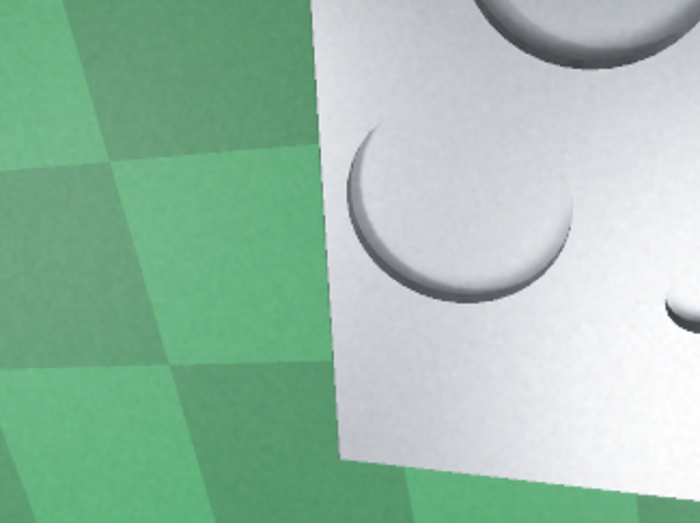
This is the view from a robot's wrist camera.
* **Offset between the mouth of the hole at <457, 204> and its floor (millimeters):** 3 millimeters
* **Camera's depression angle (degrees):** 58 degrees
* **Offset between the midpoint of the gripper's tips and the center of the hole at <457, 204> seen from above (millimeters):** 36 millimeters
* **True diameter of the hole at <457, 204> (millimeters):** 45 millimeters
